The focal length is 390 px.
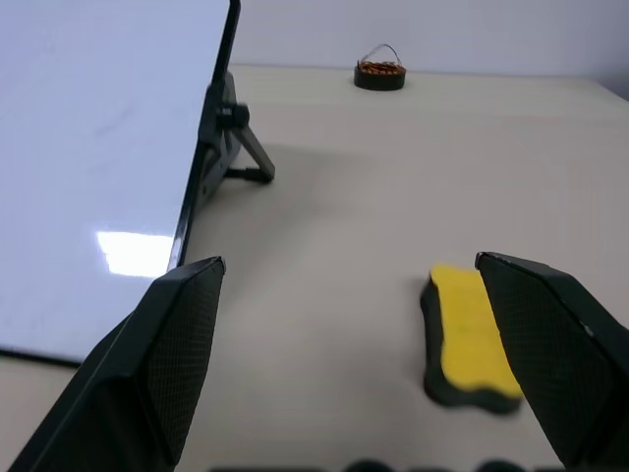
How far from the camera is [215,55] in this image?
0.209m

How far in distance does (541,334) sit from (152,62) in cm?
21.9

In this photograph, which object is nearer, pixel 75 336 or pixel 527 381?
pixel 527 381

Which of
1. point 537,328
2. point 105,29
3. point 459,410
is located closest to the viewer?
point 537,328

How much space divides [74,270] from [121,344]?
14.2 cm

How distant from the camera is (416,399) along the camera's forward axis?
164 mm

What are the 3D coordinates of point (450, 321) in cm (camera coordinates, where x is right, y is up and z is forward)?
(6.6, -4.0, 18.1)

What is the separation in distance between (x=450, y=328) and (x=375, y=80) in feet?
1.359

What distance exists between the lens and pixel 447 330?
0.177 metres

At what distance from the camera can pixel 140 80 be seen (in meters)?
0.206

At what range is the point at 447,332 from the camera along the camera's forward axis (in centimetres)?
17.6

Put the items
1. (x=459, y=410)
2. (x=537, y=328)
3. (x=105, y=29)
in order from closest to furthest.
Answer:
(x=537, y=328) → (x=459, y=410) → (x=105, y=29)

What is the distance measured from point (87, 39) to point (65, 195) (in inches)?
3.70

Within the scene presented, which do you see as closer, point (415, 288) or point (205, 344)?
point (205, 344)

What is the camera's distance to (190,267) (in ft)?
0.291

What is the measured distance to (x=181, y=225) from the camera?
0.610ft

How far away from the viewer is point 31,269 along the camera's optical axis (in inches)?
7.11

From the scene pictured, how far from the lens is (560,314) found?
0.229 feet

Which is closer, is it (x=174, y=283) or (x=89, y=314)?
(x=174, y=283)

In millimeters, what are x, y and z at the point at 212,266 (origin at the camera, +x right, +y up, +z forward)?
(-24, -8, 95)

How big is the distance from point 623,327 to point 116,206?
0.194 metres

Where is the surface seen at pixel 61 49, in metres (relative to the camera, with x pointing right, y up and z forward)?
(-0.139, 0.104, 0.215)

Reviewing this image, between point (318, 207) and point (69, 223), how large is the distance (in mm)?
155
